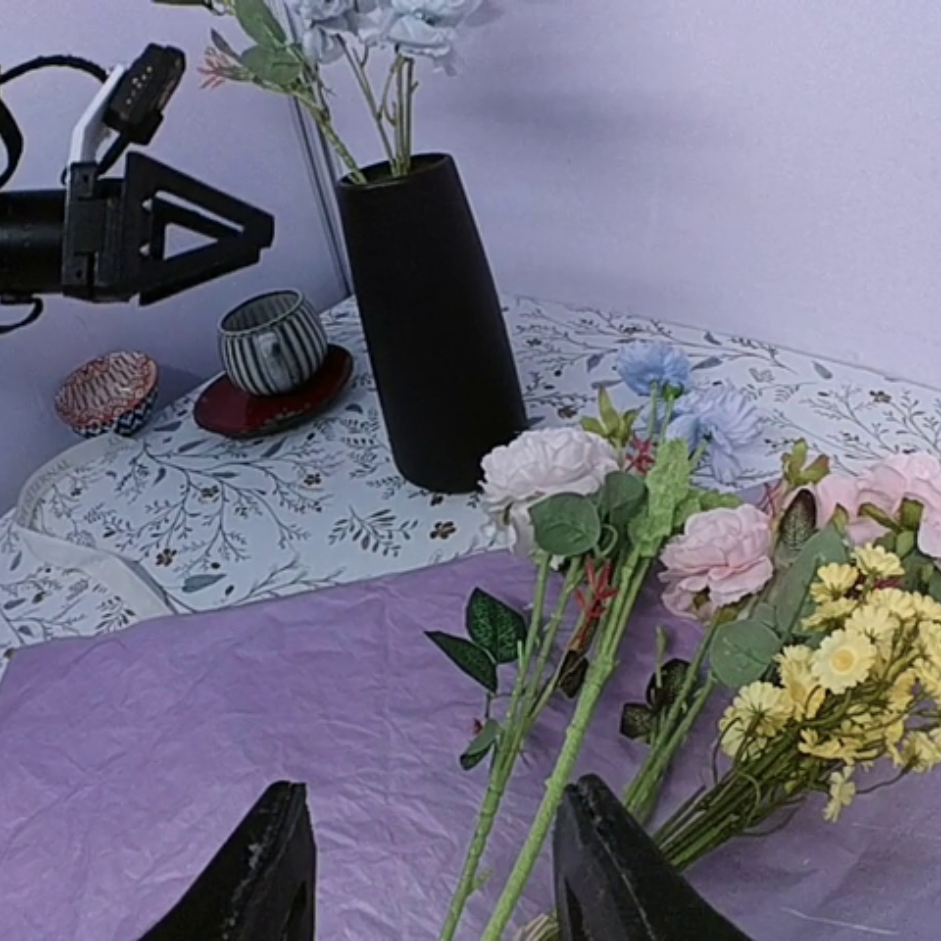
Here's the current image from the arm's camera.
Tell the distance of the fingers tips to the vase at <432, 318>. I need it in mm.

317 mm

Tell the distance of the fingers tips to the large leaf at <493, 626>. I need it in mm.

220 mm

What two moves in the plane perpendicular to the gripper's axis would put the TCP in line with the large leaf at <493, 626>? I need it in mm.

32 mm to the right / 113 mm down

